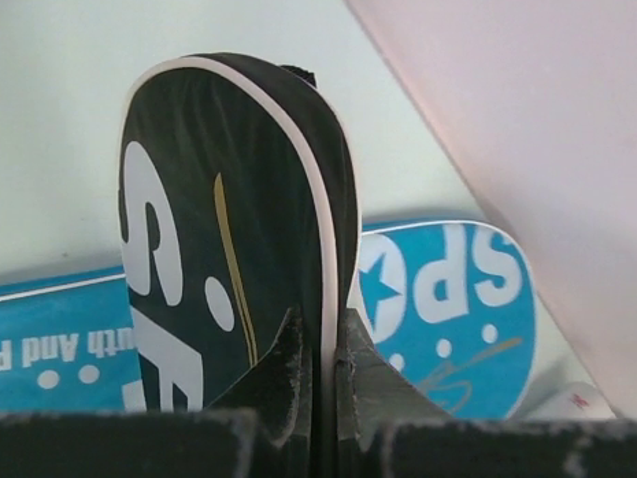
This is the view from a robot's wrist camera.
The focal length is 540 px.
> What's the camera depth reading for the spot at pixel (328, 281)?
Roughly 11.8 centimetres.
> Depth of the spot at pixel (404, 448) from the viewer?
Looks like 3.3 centimetres.
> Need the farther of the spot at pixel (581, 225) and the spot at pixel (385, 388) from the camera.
The farther one is the spot at pixel (581, 225).
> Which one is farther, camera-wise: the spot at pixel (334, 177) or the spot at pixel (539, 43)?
Probably the spot at pixel (539, 43).
